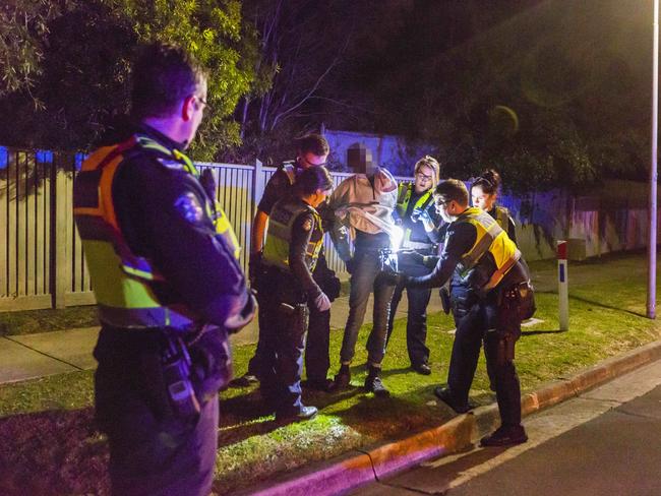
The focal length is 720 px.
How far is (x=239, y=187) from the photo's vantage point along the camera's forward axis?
34.1 feet

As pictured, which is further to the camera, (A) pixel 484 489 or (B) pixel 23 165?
(B) pixel 23 165

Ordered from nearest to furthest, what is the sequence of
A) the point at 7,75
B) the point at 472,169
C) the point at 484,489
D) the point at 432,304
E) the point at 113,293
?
the point at 113,293 < the point at 484,489 < the point at 7,75 < the point at 432,304 < the point at 472,169

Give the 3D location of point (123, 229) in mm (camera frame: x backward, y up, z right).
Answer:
(-2125, 55, -607)

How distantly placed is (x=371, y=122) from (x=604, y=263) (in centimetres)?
665

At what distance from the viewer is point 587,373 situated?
721 cm

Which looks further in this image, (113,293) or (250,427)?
(250,427)

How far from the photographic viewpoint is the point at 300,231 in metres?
4.68

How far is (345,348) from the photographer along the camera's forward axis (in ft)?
19.5

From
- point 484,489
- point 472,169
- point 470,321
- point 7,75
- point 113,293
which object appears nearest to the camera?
point 113,293

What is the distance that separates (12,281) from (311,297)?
16.2 feet

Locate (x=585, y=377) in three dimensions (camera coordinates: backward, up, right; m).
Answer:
(-7.15, -1.28, 2.51)

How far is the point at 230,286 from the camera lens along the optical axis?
211 cm

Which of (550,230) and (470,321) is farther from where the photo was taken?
(550,230)

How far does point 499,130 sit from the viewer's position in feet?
55.2

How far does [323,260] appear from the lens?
217 inches

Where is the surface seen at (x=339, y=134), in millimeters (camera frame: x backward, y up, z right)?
(-14953, 2339, 178)

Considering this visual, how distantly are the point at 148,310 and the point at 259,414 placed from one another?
3214 millimetres

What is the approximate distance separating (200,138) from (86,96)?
5.14 ft

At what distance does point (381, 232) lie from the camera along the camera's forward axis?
583cm

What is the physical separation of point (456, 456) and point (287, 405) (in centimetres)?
131

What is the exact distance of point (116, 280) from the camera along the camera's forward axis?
2.15m

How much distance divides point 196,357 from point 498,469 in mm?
3351
